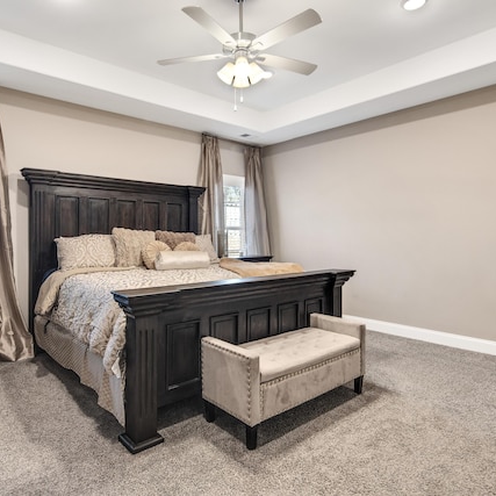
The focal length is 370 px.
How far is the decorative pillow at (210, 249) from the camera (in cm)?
467.6
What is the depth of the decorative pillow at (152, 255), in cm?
380.1
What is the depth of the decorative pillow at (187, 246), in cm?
405.5
